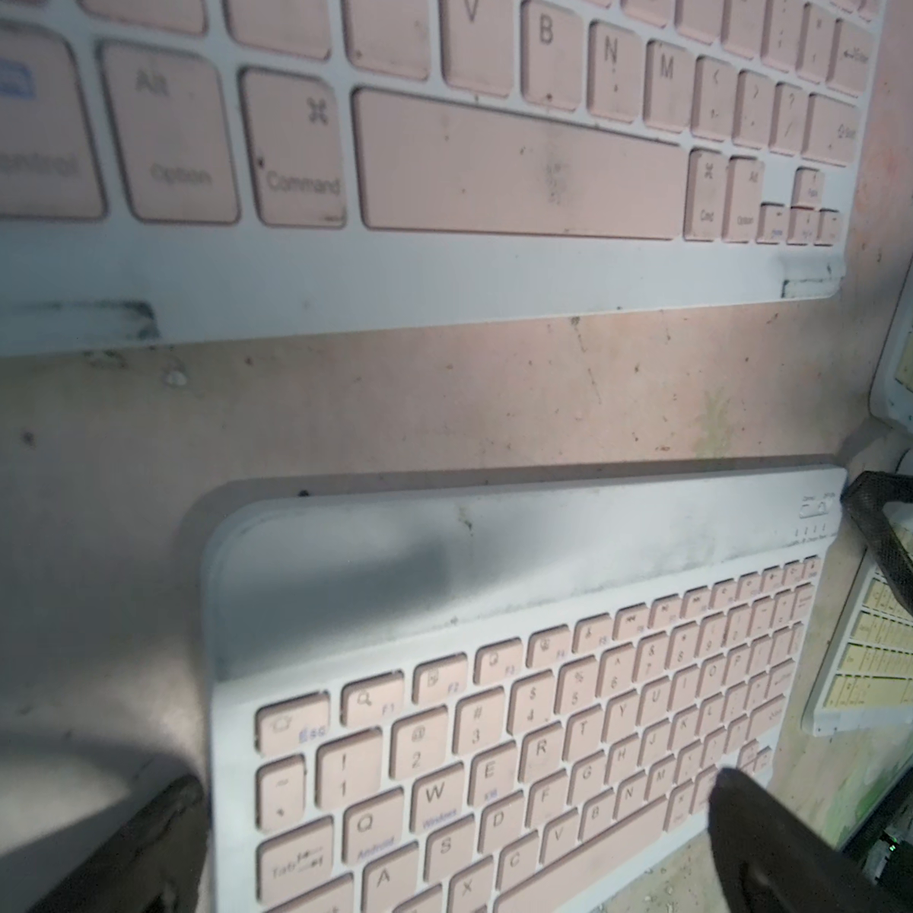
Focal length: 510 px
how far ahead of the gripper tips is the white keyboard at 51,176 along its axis approx. 1.0 cm
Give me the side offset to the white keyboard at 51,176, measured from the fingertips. 5.0 cm left
